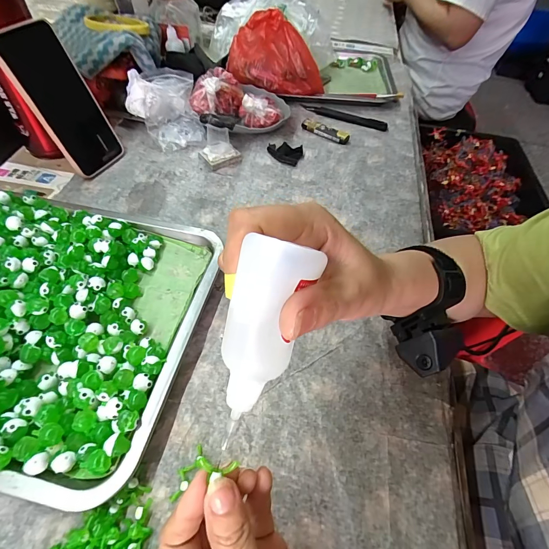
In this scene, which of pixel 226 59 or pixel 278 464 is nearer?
pixel 278 464

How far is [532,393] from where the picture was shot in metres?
0.256

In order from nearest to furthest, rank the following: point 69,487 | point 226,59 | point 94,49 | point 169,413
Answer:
point 69,487 < point 169,413 < point 94,49 < point 226,59

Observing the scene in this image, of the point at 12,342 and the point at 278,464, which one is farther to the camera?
the point at 12,342

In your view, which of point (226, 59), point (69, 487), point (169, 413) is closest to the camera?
point (69, 487)

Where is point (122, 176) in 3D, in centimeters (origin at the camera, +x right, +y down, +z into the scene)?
(-20.5, -13.2, 44.9)

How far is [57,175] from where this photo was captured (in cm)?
44.6

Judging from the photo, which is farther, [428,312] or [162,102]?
[162,102]

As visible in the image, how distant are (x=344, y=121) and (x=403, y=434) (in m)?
0.476

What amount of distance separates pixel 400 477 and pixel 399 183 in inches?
14.16

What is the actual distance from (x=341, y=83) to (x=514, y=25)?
0.580 m

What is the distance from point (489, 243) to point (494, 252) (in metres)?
0.015

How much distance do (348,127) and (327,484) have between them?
19.69 inches

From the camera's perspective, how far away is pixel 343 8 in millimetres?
926

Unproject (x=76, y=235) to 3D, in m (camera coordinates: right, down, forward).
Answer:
(-0.203, -0.040, 0.341)

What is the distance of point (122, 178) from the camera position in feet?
1.467

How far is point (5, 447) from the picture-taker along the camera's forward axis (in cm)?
22.9

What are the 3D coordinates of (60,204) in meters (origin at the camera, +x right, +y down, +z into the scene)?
(-0.247, -0.081, 0.383)

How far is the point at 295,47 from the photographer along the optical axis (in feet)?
1.725

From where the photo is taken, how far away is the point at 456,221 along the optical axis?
745 mm

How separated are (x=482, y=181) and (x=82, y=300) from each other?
2.858 feet

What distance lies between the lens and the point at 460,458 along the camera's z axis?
273 mm

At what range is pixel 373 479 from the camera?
24.9 centimetres
